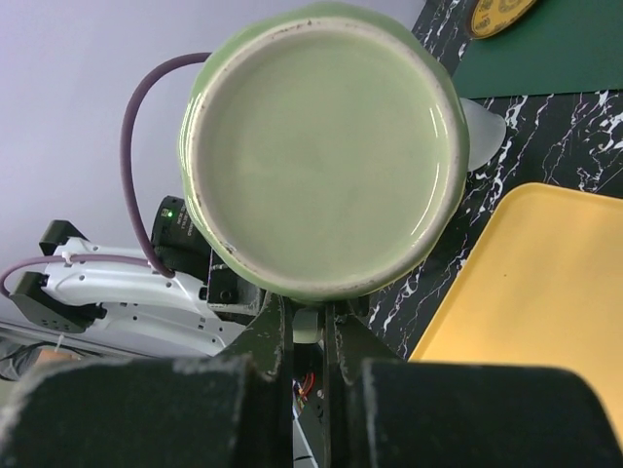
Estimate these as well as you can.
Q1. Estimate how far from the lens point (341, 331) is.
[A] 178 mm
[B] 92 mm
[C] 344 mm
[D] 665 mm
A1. B

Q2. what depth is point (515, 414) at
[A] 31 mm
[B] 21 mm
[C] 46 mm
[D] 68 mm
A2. A

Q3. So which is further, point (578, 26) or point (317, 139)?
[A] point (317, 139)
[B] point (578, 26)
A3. B

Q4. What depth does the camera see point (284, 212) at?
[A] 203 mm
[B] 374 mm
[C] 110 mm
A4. C

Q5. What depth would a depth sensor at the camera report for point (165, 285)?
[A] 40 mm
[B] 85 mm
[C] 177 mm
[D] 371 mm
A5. D

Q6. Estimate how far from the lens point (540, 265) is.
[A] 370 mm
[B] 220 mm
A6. A

